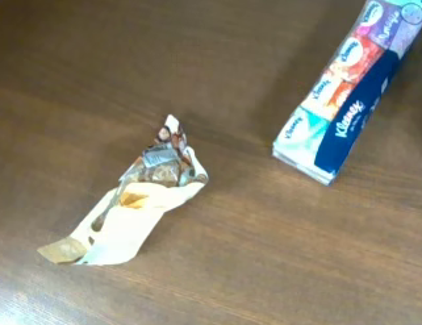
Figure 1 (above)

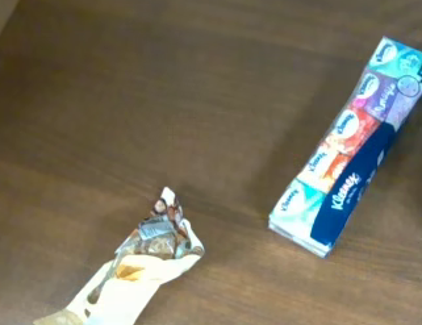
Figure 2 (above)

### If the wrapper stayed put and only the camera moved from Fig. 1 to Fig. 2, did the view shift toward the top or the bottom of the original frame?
the top

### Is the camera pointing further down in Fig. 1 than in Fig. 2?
yes

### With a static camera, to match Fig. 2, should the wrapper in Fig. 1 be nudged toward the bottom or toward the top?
toward the bottom

